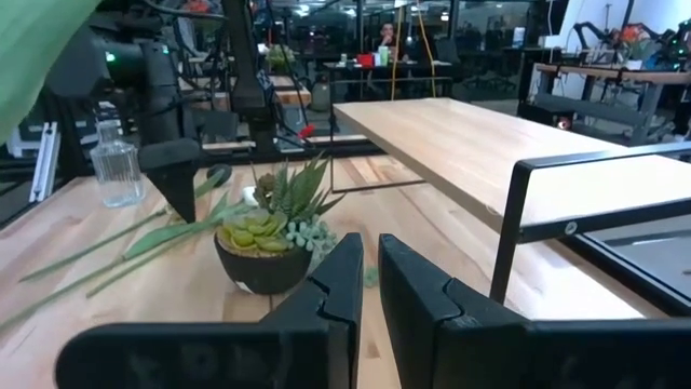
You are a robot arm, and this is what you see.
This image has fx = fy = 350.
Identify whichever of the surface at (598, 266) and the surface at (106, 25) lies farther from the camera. the surface at (598, 266)
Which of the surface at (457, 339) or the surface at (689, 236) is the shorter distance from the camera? the surface at (457, 339)
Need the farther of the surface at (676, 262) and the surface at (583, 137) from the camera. the surface at (676, 262)
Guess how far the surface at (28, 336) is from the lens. approximately 306 mm
